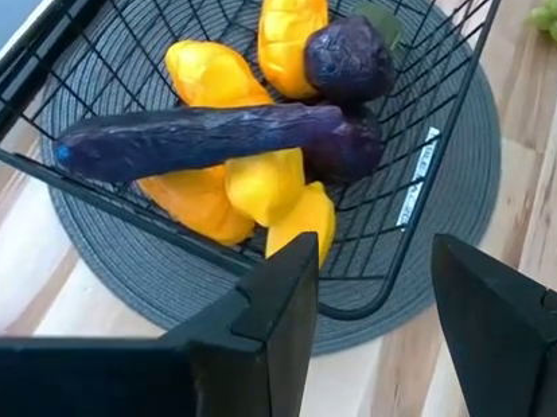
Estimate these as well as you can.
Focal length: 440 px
Would the dark eggplant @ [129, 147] mostly fit inside a crop of the image's right half?
Answer:
no
If the robot's leftward approach in the camera view was meant to end in line with the dark eggplant, which error did it make, stopped short or overshot?
Answer:
stopped short
